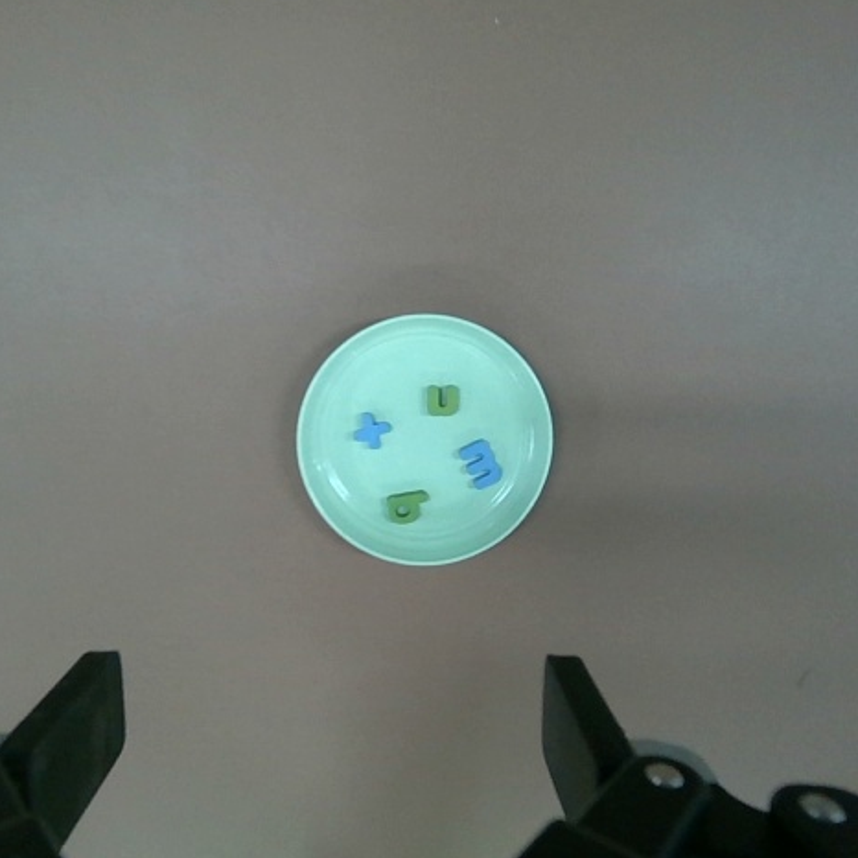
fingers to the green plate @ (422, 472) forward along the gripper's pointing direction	42.0 cm
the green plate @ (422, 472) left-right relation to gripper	right
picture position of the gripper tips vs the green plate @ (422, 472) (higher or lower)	lower
